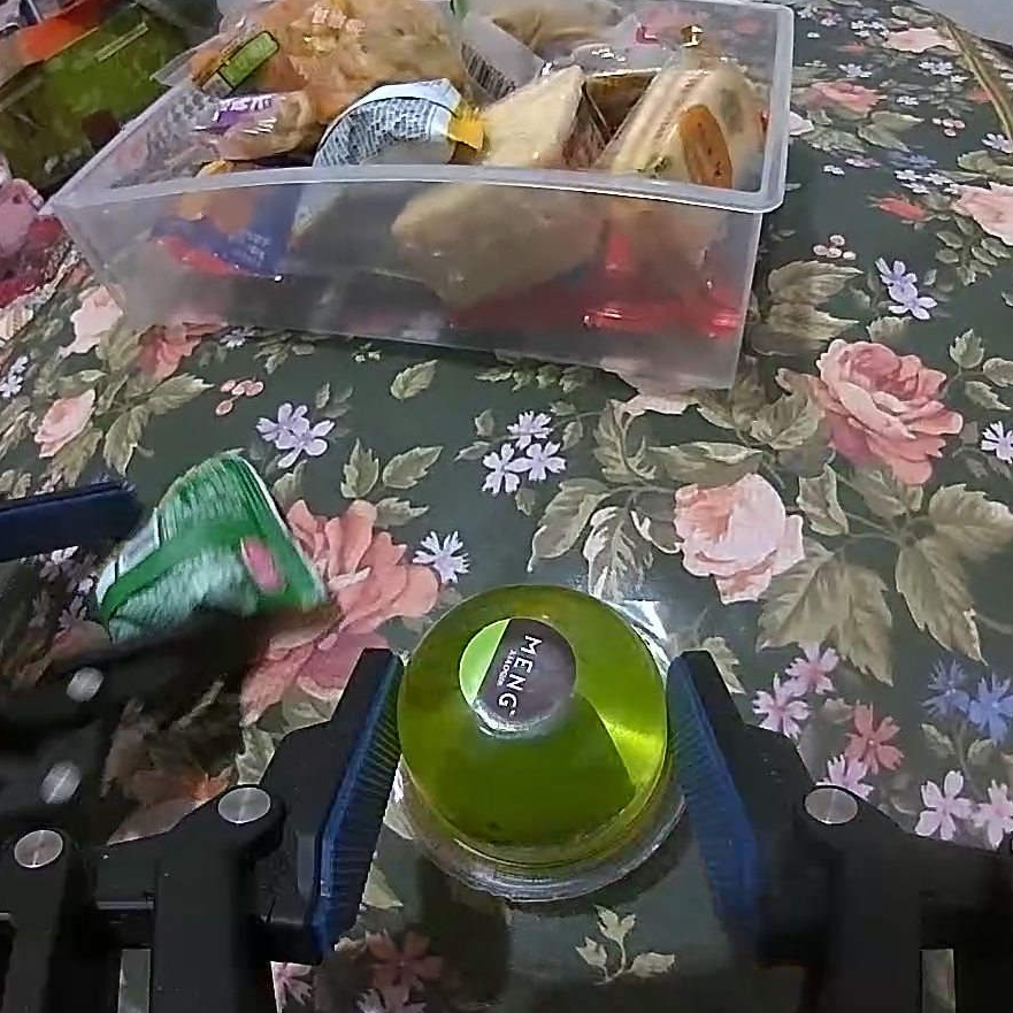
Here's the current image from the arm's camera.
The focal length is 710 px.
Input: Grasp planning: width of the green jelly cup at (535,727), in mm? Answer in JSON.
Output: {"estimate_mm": 41}
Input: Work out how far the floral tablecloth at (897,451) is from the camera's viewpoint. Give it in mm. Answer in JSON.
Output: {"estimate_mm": 182}
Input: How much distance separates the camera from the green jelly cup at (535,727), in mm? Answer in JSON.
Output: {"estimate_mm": 92}
